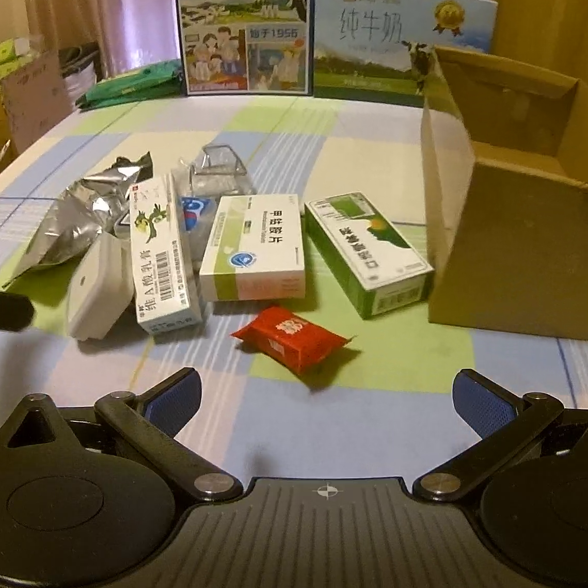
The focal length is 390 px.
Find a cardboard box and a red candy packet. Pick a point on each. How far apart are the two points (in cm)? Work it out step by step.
Cardboard box: at (165, 286), depth ≈ 23.8 cm
Red candy packet: at (283, 335), depth ≈ 22.4 cm
Gap in the image plane ≈ 8.4 cm
Depth gap = 23.8 − 22.4 = 1.4 cm
Straight-line distance = √(gap in the image plane² + depth gap²) = √(8.4² + 1.4²) = 8.5 cm
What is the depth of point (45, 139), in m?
0.492
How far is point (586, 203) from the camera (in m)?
0.174
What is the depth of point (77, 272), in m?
0.246
